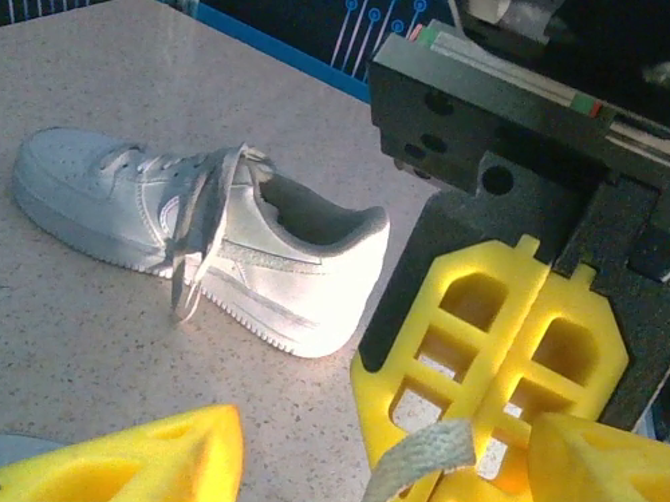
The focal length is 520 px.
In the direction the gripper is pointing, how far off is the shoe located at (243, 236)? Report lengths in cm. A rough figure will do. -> 23 cm.
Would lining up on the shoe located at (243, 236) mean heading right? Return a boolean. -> False
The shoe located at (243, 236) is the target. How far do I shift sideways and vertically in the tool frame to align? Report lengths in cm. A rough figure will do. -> Left 9 cm / down 7 cm.
